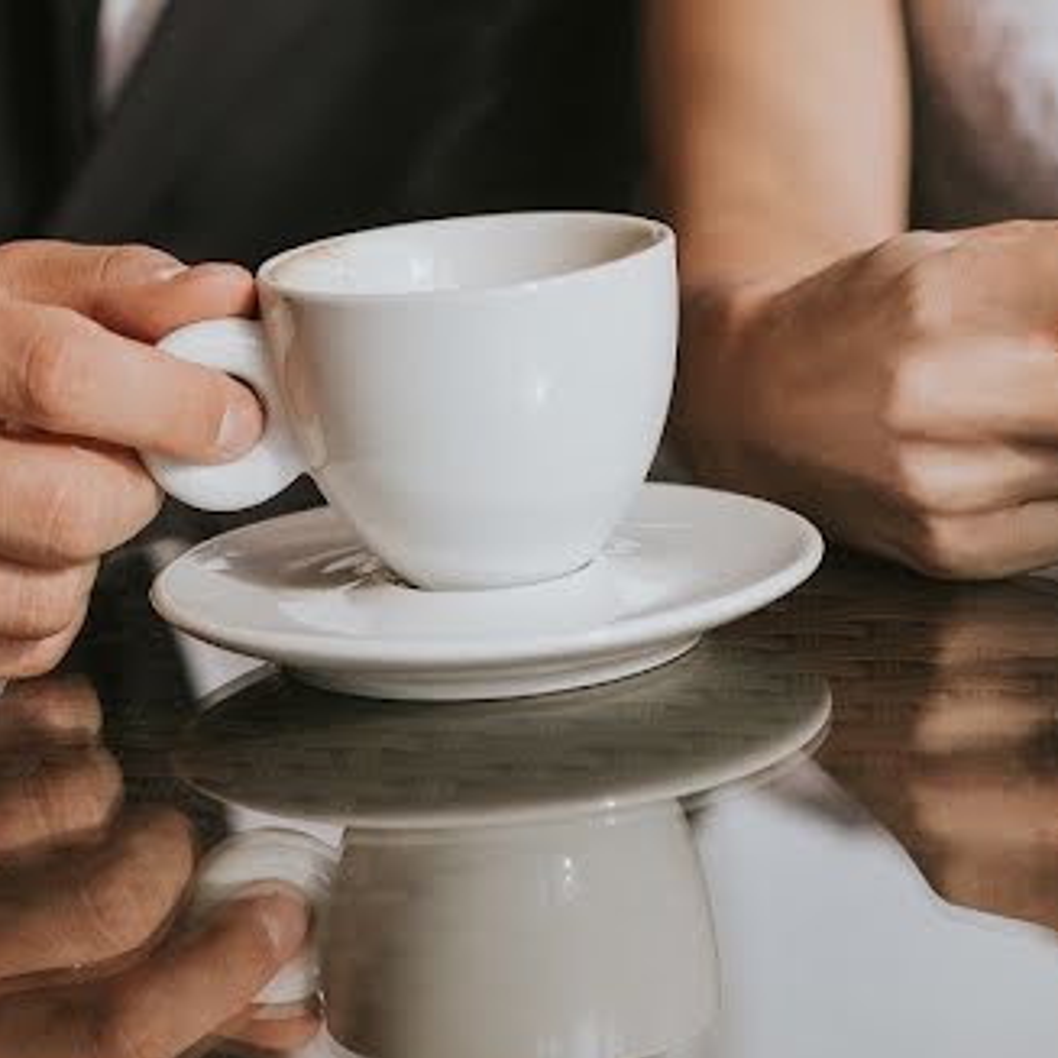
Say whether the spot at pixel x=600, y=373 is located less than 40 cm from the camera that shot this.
no
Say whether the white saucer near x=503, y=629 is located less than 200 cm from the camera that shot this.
yes
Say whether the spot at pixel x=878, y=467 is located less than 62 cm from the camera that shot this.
no
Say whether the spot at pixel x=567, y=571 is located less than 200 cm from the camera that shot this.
yes
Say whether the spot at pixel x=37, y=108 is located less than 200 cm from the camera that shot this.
yes
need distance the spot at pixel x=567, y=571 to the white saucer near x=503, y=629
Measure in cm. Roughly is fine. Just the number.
4
